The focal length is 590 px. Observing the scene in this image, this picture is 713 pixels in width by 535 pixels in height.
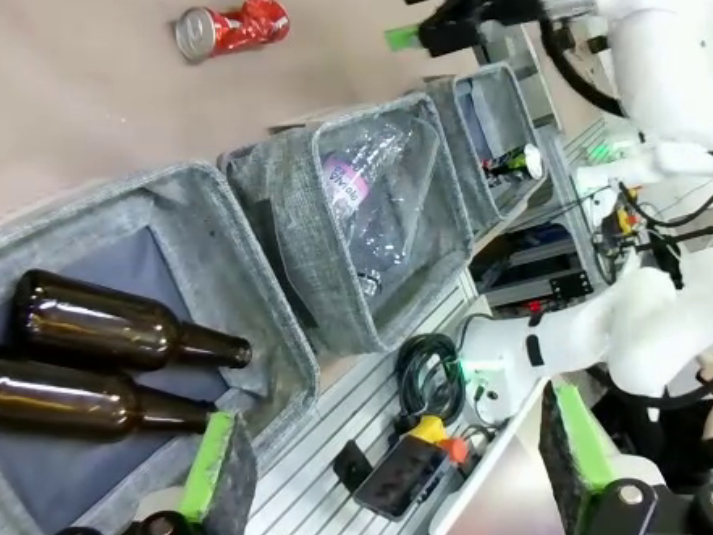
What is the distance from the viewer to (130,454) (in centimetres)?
41.0

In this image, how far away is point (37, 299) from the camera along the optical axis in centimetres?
33.8

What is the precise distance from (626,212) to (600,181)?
36.5 centimetres

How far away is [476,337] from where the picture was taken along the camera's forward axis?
1.038 meters

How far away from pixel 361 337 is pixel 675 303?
52.7 cm

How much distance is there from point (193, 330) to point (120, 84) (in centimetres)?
22.7

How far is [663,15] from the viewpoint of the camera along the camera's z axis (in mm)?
457

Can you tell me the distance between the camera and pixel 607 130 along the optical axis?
2390 millimetres

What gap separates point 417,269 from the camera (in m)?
0.730

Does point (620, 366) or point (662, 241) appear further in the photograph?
point (662, 241)

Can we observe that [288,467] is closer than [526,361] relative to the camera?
Yes

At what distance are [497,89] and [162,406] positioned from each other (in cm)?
82.4

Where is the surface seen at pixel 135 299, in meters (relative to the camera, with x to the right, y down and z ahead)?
(-0.157, 0.023, 0.395)

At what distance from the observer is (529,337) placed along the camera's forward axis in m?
0.976

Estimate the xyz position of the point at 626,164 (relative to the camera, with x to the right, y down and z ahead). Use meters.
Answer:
(0.992, -0.381, 1.980)

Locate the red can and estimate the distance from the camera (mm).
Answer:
[232, 28], 521 mm

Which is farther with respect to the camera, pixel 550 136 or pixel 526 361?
pixel 550 136

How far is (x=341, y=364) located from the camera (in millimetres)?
618
